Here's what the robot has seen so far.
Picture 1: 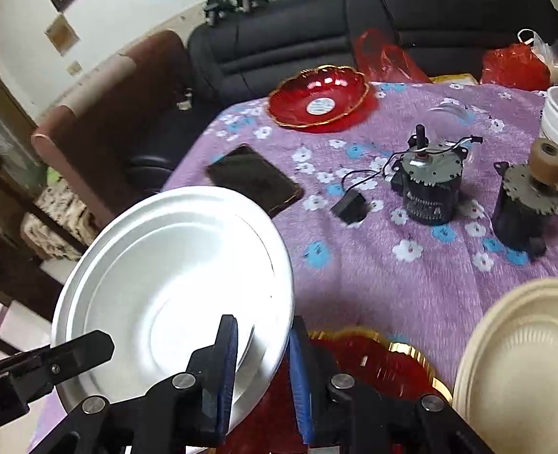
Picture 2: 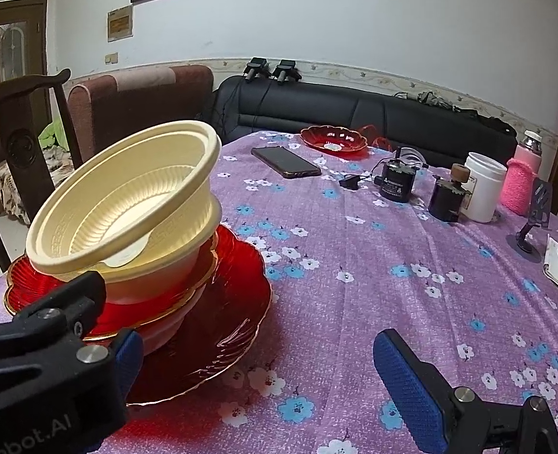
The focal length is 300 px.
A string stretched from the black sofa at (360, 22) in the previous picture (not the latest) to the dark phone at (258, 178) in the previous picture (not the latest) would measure 101 cm.
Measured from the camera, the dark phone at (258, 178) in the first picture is 37 cm away.
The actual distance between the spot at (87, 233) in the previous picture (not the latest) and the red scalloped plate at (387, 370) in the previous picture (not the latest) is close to 162 cm.
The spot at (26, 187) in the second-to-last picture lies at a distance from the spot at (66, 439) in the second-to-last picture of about 332 cm.
